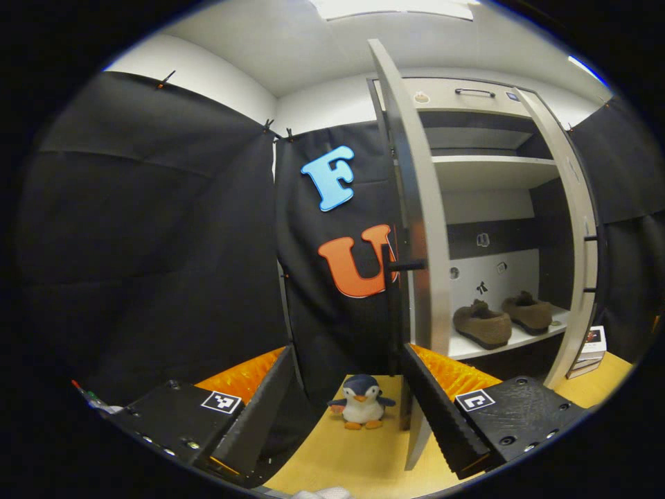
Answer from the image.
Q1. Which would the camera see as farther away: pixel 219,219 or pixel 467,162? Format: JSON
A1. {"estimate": "pixel 219,219"}

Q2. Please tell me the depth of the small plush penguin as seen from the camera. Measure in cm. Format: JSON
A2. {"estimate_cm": 46.0}

